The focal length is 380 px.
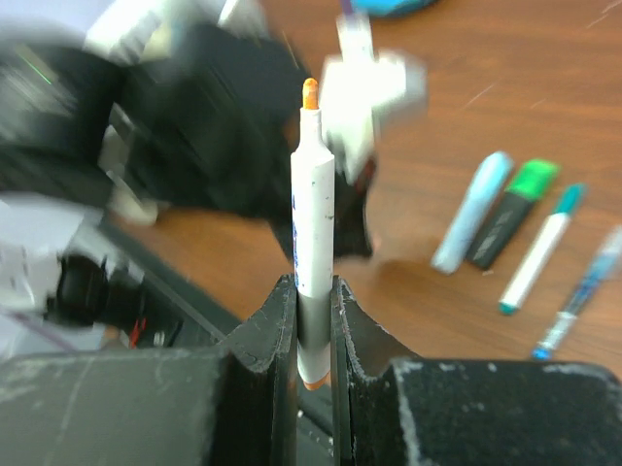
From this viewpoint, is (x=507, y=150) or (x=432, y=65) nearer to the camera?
(x=507, y=150)

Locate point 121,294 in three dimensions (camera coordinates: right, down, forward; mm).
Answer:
(-264, 75, 510)

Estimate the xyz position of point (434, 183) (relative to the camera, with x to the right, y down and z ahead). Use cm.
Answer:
(11.9, -5.7, 39.0)

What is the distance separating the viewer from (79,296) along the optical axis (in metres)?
0.440

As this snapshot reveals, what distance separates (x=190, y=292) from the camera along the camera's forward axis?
0.517 m

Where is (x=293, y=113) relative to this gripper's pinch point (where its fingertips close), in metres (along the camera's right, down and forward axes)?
(-0.010, -0.075, 0.023)

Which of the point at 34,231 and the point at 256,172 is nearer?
the point at 256,172

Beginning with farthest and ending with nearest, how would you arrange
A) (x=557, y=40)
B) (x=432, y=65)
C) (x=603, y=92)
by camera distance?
1. (x=432, y=65)
2. (x=557, y=40)
3. (x=603, y=92)

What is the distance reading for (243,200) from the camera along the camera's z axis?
8.39 inches

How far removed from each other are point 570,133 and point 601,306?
0.512ft

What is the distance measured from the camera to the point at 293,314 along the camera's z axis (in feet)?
0.343

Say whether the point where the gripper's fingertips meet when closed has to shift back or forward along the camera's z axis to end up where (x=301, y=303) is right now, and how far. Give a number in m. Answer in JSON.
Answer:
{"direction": "back", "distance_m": 0.024}

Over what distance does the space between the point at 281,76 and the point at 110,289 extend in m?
0.436

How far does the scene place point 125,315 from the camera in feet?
1.688

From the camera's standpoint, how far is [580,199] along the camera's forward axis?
316 mm

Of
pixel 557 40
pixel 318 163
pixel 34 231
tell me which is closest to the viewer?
pixel 318 163

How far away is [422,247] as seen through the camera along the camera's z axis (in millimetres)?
373

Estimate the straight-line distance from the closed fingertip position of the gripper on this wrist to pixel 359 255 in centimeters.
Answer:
20.5

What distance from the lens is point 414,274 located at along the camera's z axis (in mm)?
367

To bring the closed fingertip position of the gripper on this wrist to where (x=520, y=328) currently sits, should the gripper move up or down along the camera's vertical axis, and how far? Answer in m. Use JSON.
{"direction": "down", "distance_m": 0.055}

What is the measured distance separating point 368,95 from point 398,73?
0.083 ft

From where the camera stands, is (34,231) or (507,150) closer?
(507,150)

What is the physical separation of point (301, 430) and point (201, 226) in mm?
315

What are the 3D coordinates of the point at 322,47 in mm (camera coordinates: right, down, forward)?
(5, -281, 557)

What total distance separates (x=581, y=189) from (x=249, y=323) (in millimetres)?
331

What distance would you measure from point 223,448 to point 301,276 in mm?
79

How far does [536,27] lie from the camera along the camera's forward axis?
392mm
